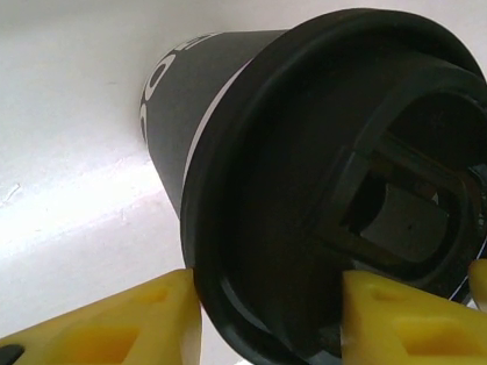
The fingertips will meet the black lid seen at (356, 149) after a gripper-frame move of 1 cm to the right, 4 cm up and 0 cm back.
